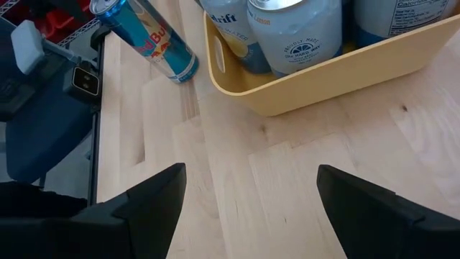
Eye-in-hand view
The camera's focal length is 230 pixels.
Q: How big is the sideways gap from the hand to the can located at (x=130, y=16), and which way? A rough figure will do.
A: Left by 114 mm.
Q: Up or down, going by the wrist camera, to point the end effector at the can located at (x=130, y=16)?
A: Up.
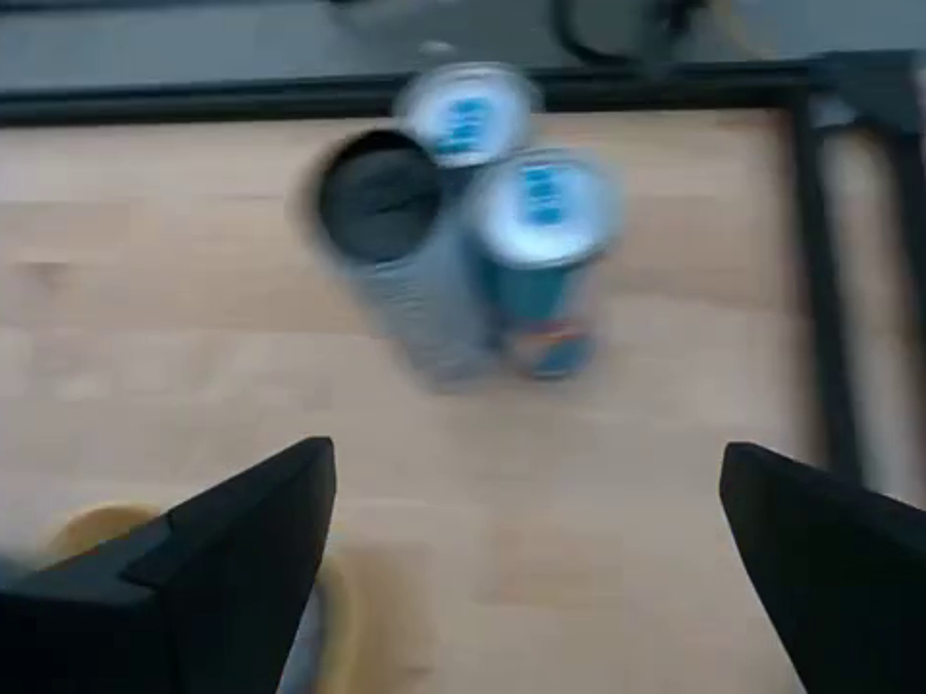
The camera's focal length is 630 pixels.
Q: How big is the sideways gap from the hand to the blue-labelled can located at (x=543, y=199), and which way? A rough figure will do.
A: Right by 17 mm.
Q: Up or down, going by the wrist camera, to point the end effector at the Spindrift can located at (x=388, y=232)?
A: Up.
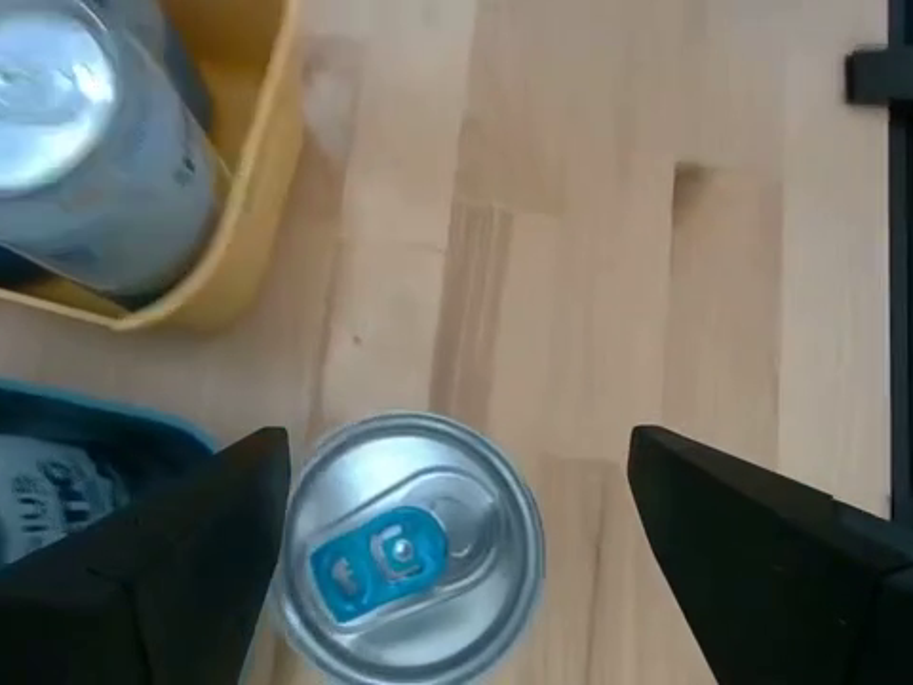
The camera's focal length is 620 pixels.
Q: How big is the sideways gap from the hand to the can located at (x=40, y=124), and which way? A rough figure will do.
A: Left by 98 mm.
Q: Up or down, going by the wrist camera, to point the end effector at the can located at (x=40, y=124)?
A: Up.
